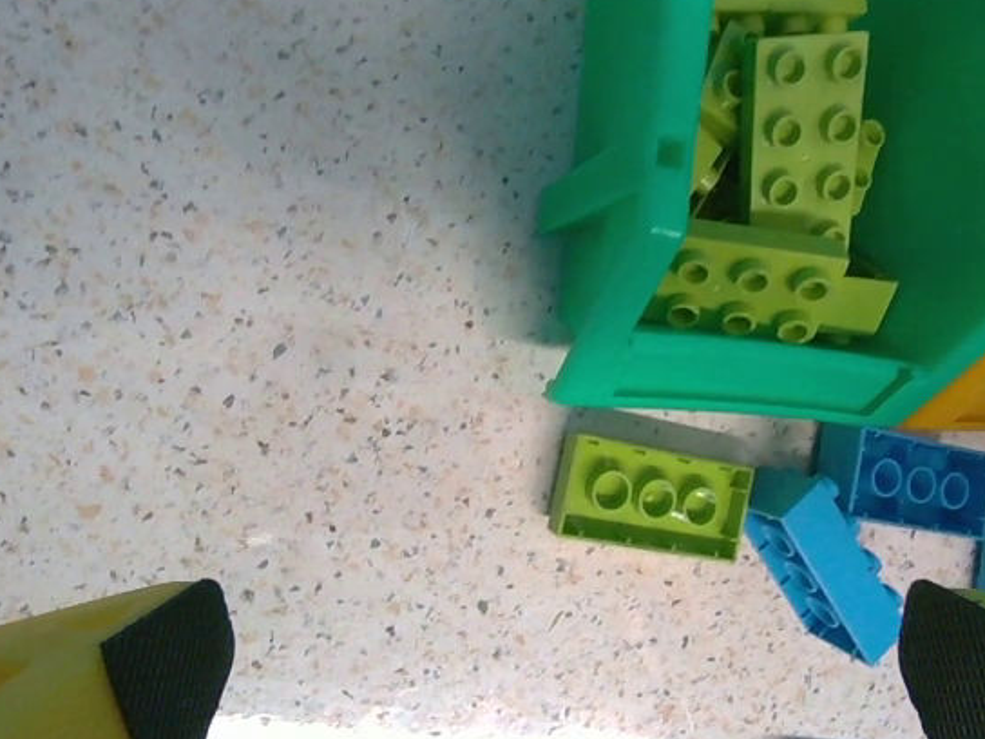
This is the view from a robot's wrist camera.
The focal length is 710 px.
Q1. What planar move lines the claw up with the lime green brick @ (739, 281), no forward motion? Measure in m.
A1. 0.047 metres right / 0.005 metres up

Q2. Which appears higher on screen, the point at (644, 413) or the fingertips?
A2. the point at (644, 413)

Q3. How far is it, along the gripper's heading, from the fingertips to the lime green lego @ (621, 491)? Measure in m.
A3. approx. 0.111 metres

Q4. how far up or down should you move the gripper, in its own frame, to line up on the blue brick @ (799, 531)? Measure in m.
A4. 0.072 metres down

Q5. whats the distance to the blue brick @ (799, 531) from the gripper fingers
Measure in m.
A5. approx. 0.145 metres

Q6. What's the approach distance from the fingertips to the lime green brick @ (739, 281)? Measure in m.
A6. approx. 0.116 metres

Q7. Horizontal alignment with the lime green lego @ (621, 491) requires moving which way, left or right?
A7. right

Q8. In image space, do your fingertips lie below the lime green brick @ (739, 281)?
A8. yes

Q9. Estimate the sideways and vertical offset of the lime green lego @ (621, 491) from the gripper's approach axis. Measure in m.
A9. 0.017 metres right / 0.063 metres down

